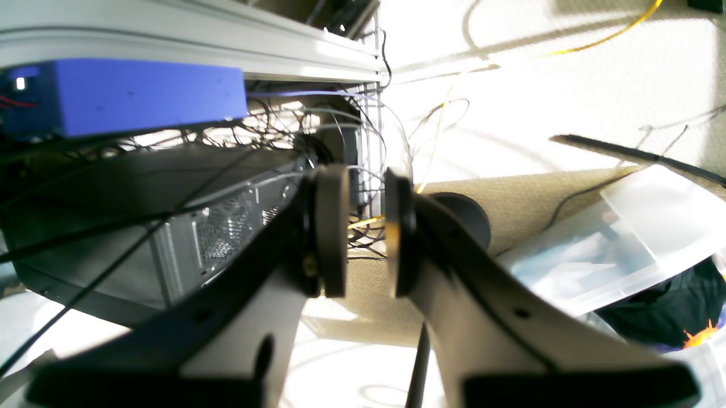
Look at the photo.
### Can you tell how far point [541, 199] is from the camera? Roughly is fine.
66 cm

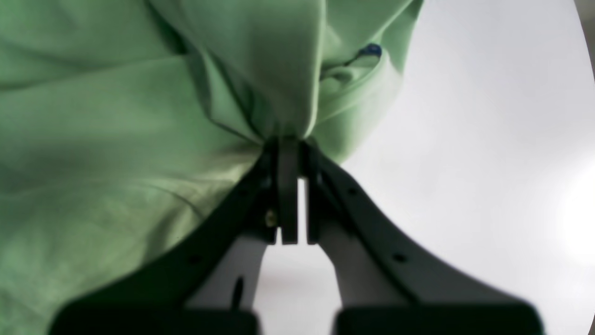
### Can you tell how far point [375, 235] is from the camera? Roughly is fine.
7 cm

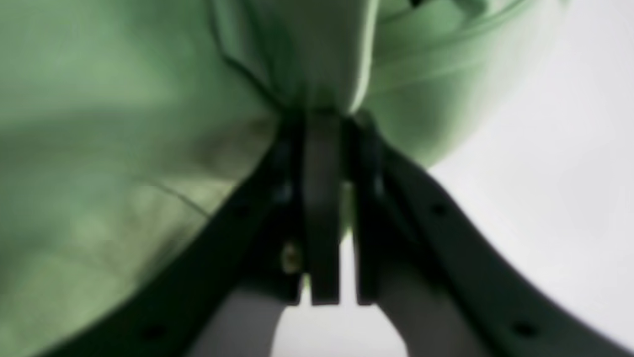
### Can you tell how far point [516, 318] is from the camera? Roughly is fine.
6 cm

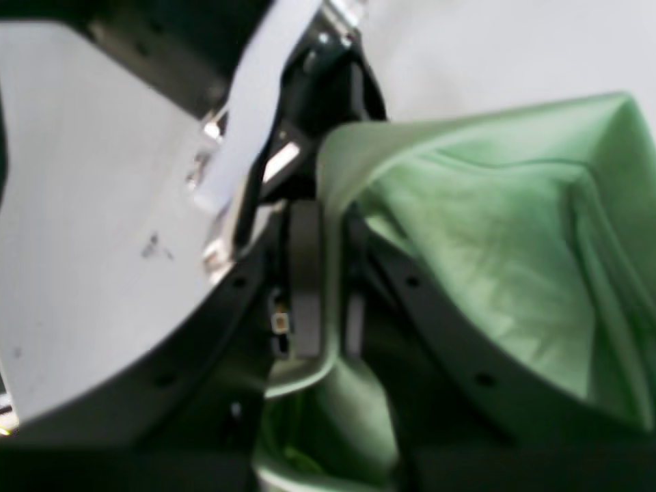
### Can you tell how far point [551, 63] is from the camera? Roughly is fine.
20 cm

